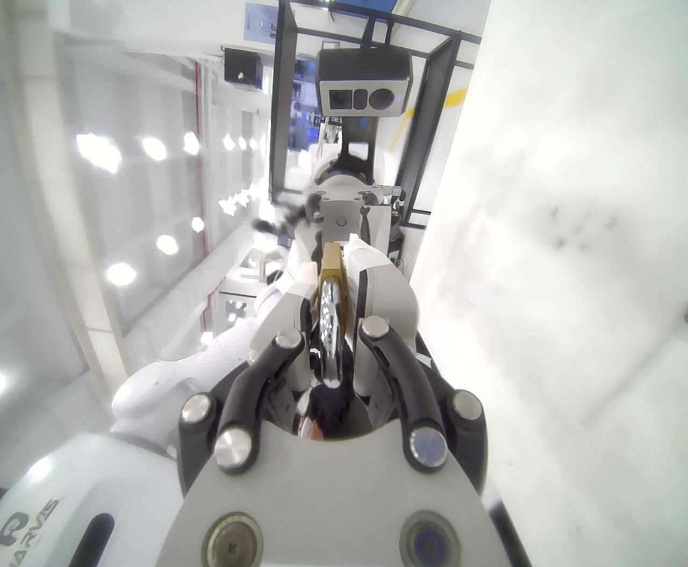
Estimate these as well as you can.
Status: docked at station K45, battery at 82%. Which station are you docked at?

Station K45

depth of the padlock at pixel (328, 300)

0.097 m.

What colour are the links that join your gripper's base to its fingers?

The links are black.

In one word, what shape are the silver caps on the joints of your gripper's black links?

Round

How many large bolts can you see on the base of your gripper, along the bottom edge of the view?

Two bolts.

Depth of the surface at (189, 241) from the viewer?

5.384 m.

